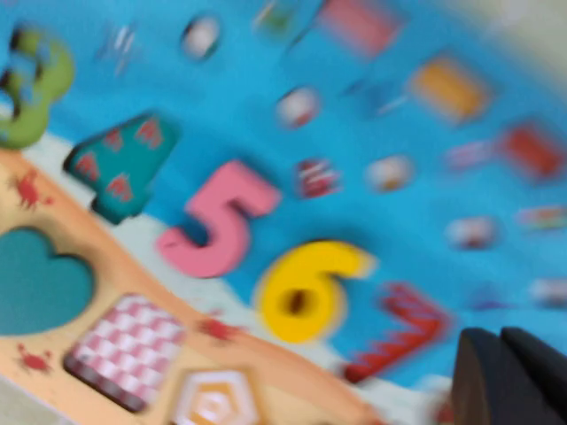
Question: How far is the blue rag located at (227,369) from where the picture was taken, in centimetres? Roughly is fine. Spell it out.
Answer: blue rag not visible

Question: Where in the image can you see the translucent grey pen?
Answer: not in this picture

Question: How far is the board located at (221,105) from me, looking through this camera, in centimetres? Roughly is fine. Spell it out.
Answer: seventeen centimetres

